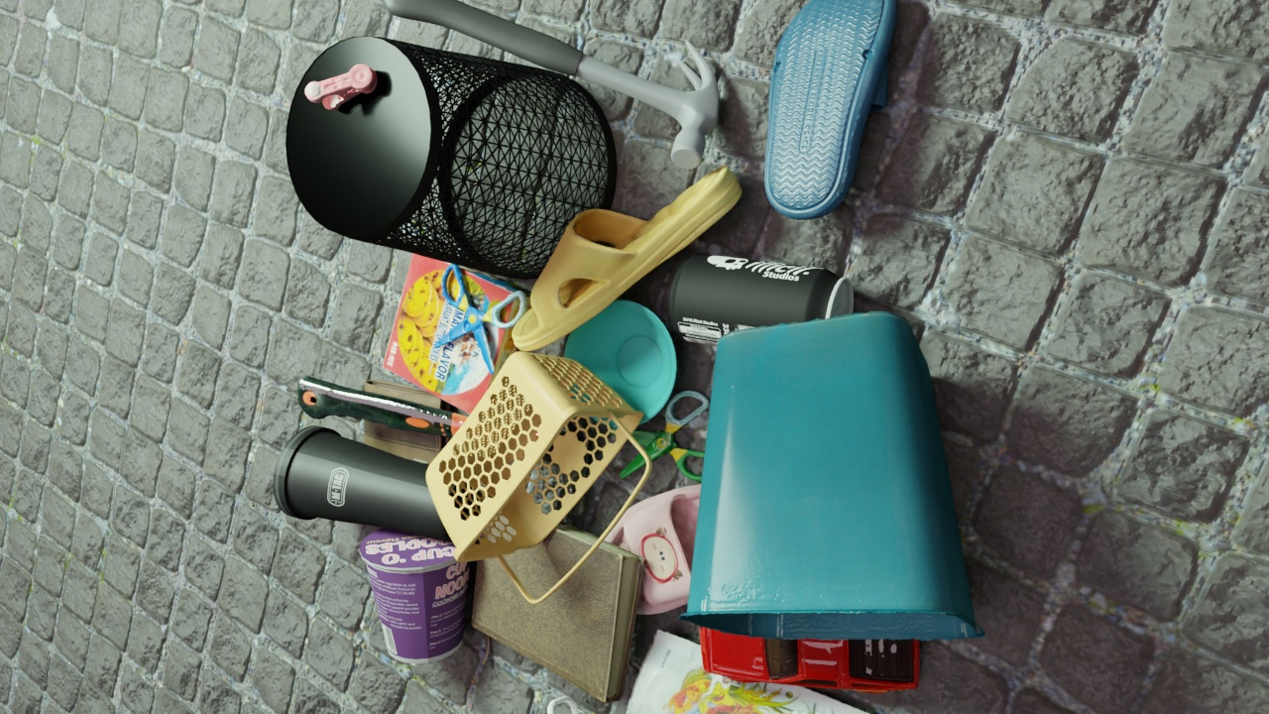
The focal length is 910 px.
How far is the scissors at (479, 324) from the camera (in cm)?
93.8
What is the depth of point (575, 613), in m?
0.904
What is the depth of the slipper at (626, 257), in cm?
84.9
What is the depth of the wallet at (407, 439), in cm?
103.8
